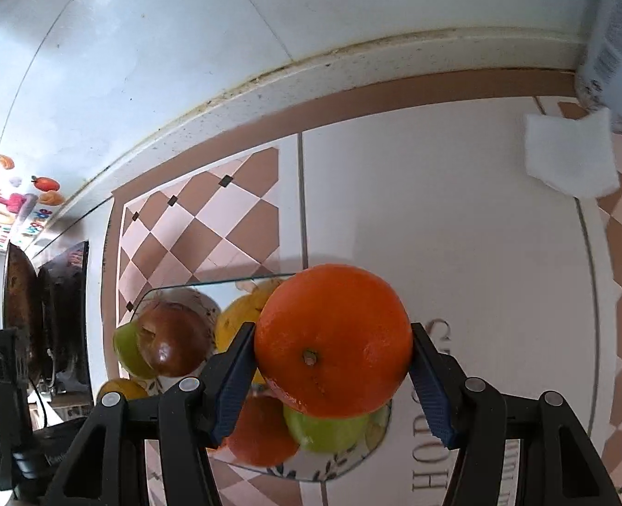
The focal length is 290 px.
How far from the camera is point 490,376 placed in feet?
0.514

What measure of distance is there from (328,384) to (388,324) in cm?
2.8

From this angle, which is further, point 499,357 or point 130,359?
point 130,359

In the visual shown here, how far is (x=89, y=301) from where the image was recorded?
1.217ft

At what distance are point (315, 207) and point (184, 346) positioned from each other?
6.05 inches

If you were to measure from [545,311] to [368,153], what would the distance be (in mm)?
186

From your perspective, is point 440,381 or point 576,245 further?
point 576,245

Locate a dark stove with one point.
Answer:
(46, 310)

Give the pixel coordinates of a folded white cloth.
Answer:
(569,153)

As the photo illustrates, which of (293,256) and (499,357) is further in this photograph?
(293,256)

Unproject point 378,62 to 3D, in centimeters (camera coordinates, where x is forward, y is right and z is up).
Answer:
(20.4, 5.6, 16.6)

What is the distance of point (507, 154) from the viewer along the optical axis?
17.6 centimetres

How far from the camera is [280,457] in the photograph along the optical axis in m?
0.155

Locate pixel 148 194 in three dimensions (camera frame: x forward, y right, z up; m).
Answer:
(0.336, -0.220, 0.079)

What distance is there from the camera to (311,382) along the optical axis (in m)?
0.088

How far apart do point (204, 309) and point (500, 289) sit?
0.241 metres

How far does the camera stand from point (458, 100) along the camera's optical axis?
0.650 ft

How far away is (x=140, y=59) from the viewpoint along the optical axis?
0.176 meters

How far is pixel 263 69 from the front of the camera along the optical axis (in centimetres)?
22.3
